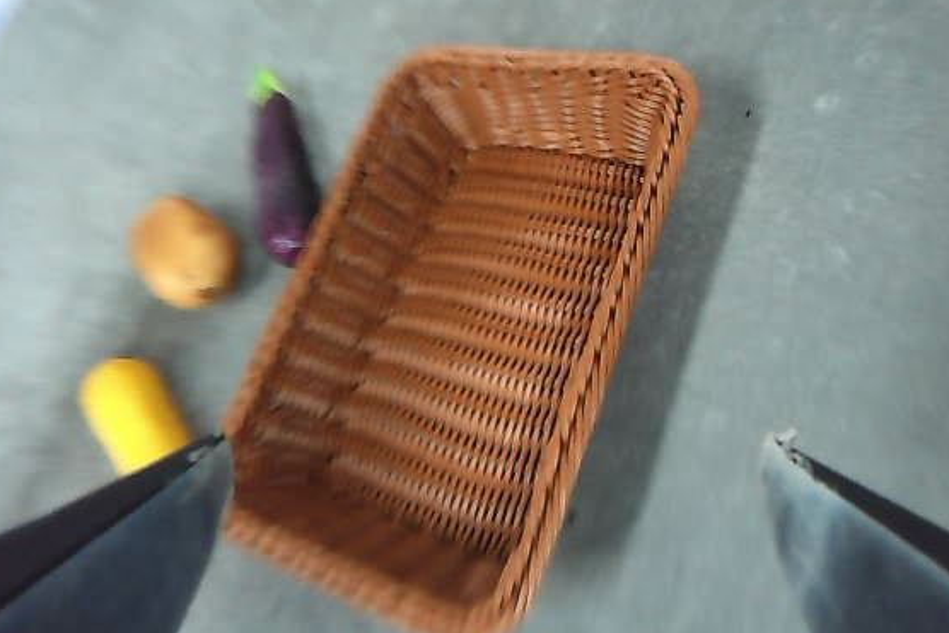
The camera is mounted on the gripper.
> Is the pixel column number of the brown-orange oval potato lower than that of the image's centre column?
Yes
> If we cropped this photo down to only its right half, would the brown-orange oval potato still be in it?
No
